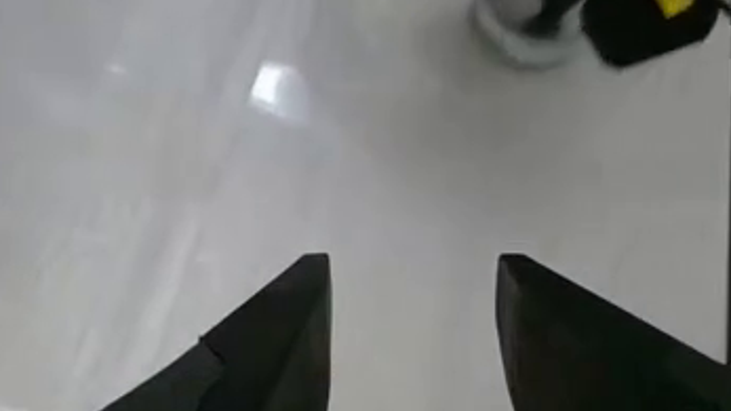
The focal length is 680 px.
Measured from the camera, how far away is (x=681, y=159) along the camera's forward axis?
18.49 inches

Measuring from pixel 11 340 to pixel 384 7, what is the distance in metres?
0.324

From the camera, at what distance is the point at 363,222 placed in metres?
0.429

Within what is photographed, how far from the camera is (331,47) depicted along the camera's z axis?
47.2 centimetres

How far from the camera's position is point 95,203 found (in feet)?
1.357

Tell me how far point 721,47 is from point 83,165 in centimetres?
45.9

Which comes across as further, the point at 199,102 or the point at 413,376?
the point at 199,102

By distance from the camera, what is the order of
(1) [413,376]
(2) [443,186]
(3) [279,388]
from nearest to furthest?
(3) [279,388] → (1) [413,376] → (2) [443,186]

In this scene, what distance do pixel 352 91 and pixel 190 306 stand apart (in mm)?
177

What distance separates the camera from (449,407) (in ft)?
1.297

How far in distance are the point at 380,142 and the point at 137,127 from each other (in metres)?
0.157

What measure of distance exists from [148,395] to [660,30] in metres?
0.360

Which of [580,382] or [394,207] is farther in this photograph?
[394,207]

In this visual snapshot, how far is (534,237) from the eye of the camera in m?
0.438

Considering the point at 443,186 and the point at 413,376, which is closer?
the point at 413,376

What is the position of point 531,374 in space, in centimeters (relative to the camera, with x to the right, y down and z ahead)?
(2.2, 2.2, 9.1)

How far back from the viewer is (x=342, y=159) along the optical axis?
0.442 m

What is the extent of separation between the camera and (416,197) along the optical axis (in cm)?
43.9

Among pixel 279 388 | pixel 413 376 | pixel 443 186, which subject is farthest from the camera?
pixel 443 186

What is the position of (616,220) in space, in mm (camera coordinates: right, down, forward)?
(162, 9, 448)

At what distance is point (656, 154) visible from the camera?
46.9cm

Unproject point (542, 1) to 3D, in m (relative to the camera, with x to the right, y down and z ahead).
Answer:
(0.105, -0.122, 0.406)

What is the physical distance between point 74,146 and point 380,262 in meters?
0.206
